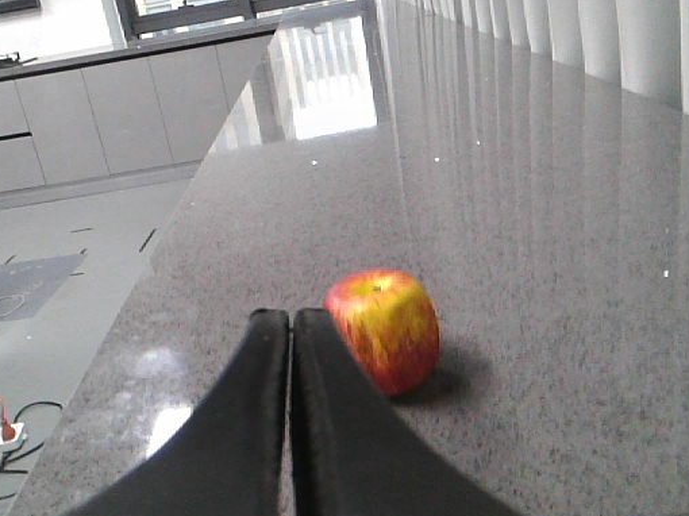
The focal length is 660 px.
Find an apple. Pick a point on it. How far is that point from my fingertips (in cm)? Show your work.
Where the fingertips would meet: pixel (291, 356), depth ≈ 12.0 cm
Apple: pixel (384, 328), depth ≈ 39.0 cm
Forward = object depth - fingertip depth = 39.0 - 12.0 = 27.0 cm
Right of the fingertips ≈ 5.4 cm
Down from the fingertips ≈ 5.1 cm
Straight-line distance = √(forward² + right² + down²) = √(27.0² + 5.4² + 5.1²) = 28.0 cm
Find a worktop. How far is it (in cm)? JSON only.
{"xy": [562, 292], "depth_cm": 49.7}
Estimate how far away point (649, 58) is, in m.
0.93
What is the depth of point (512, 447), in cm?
35.7
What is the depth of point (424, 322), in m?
0.40
